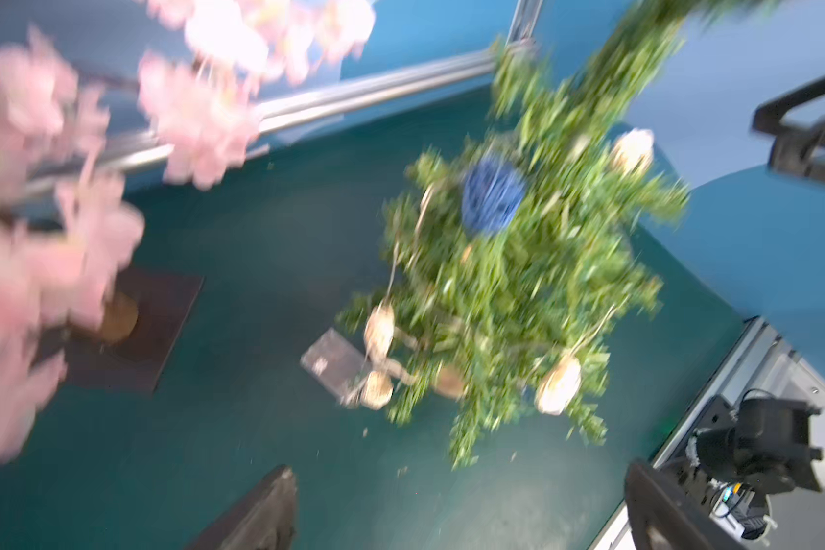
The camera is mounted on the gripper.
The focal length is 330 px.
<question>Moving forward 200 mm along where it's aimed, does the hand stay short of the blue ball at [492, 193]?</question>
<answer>Nope.</answer>
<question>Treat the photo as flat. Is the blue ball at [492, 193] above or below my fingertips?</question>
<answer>In the photo, the blue ball at [492, 193] is above the fingertips.</answer>
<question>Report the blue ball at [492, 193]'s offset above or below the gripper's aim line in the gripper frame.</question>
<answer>For the arm to point straight at the blue ball at [492, 193], its up/down shift in the gripper frame is 52 mm up.</answer>
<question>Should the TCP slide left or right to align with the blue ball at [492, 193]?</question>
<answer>Measured against the claw, the blue ball at [492, 193] lies right.</answer>
